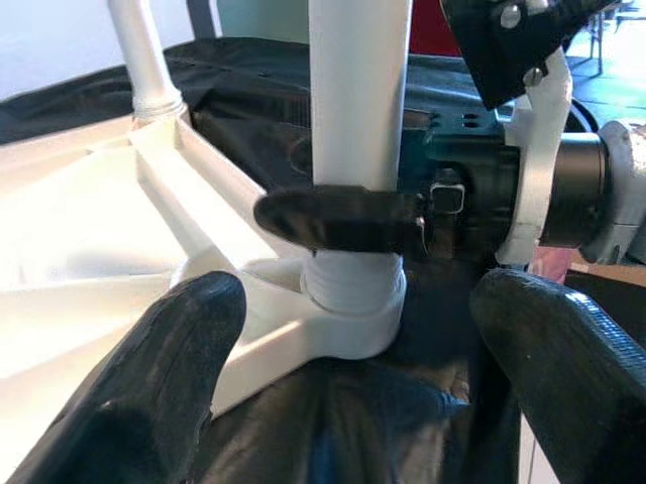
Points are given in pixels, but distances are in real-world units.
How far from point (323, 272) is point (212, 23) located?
826 millimetres

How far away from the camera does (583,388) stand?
0.066 metres

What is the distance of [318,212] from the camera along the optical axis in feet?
0.494

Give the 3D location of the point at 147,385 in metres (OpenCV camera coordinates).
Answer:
(-0.026, 0.021, 0.061)

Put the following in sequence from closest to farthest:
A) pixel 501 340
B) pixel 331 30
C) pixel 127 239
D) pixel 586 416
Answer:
1. pixel 586 416
2. pixel 501 340
3. pixel 331 30
4. pixel 127 239

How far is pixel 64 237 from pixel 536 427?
1.013 feet

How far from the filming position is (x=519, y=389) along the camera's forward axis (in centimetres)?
8.4

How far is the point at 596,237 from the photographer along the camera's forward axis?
153mm

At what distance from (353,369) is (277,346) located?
0.129 ft

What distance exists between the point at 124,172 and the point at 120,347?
31.2 centimetres

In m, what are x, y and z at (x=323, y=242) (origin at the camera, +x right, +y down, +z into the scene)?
(-0.001, 0.001, 0.156)

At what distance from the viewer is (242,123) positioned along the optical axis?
0.401m

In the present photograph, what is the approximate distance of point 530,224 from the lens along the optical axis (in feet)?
0.484

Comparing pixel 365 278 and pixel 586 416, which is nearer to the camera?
pixel 586 416

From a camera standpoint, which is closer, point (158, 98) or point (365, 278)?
point (365, 278)

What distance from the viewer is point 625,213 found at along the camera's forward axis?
0.138 metres

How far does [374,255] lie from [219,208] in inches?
6.01

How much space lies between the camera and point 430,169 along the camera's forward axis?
157mm

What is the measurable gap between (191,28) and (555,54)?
32.66 inches

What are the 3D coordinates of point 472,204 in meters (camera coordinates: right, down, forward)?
(0.055, -0.014, 0.151)

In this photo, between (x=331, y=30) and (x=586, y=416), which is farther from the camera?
(x=331, y=30)

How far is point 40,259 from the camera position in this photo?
268 mm

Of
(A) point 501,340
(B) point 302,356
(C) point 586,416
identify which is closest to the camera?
(C) point 586,416
